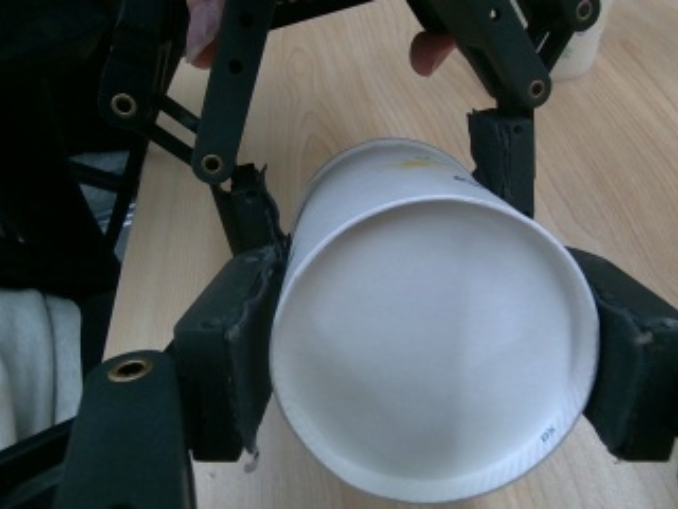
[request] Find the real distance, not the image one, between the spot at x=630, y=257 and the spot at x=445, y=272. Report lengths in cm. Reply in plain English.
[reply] Taking depth into account, the spot at x=630, y=257 and the spot at x=445, y=272 are 17.8 cm apart.
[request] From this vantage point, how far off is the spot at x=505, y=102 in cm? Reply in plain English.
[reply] The spot at x=505, y=102 lies at roughly 13.0 cm from the camera.
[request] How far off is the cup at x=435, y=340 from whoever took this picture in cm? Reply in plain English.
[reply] In camera coordinates, the cup at x=435, y=340 has a depth of 7.3 cm.
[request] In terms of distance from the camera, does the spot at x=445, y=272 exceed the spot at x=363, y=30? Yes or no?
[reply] no
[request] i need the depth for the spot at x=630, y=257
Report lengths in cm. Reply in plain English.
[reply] The distance between the camera and the spot at x=630, y=257 comes out to 20.3 cm.
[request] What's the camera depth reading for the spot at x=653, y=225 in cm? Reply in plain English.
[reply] From the look of it, the spot at x=653, y=225 is 20.9 cm from the camera.
